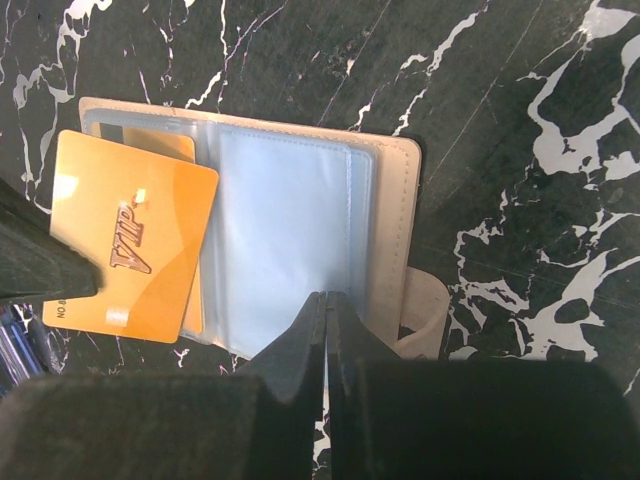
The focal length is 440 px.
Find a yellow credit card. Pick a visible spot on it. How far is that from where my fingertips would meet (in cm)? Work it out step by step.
Where the fingertips would meet: pixel (309, 296), depth ≈ 14.9 cm
Yellow credit card: pixel (133, 195), depth ≈ 15.7 cm
Ahead = object depth - fingertip depth = 15.7 - 14.9 = 0.8 cm
Right of the fingertips ≈ -6.5 cm
Down from the fingertips ≈ -3.5 cm
Straight-line distance = sqrt(ahead^2 + right^2 + down^2) = sqrt(0.8^2 + (-6.5)^2 + (-3.5)^2) = 7.4 cm
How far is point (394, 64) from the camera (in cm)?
12.5
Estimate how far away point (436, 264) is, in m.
0.137
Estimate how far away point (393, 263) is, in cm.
13.9
